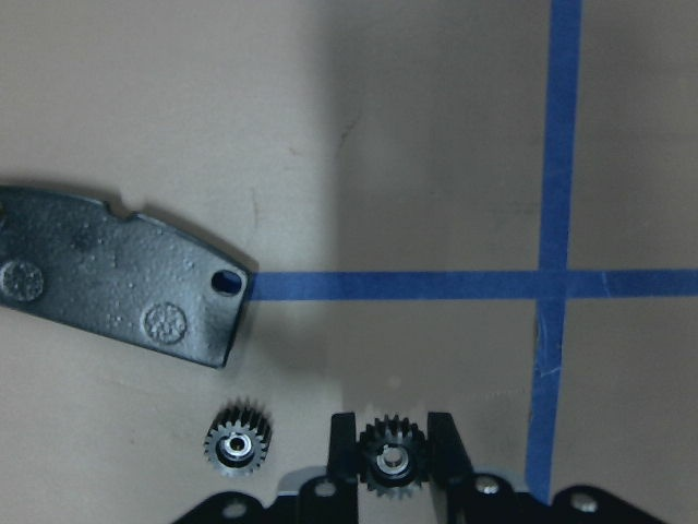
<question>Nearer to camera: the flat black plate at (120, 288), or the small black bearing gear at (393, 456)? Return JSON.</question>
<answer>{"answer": "small black bearing gear"}</answer>
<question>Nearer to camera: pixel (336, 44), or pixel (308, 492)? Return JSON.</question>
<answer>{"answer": "pixel (308, 492)"}</answer>
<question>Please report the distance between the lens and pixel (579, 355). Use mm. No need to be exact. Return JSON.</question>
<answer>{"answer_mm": 181}</answer>
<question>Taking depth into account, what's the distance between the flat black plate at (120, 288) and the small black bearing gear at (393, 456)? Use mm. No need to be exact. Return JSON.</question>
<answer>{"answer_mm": 98}</answer>
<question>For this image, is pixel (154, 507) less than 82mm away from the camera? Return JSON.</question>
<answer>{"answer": false}</answer>
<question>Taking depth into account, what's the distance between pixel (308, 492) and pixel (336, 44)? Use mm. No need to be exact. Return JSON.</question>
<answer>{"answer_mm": 128}</answer>
